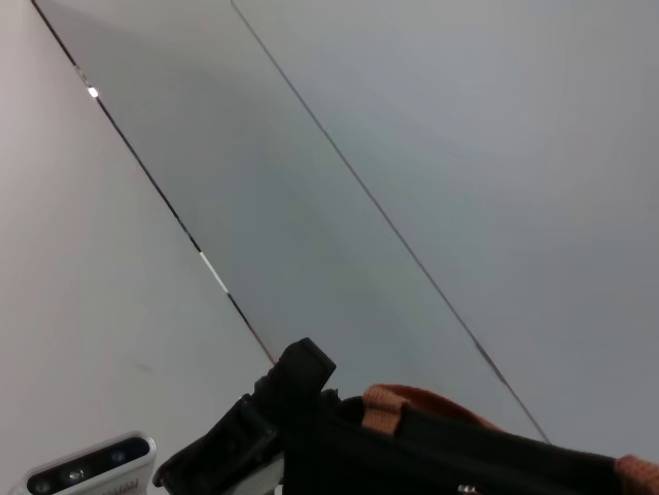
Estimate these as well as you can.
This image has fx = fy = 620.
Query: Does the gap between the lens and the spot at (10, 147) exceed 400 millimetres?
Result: yes
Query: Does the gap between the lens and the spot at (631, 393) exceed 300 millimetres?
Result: yes
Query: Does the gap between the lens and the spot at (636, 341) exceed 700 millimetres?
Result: no
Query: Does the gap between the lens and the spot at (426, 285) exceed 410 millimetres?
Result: yes
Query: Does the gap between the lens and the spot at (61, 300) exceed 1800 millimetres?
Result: no
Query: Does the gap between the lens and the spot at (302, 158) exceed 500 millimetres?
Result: yes
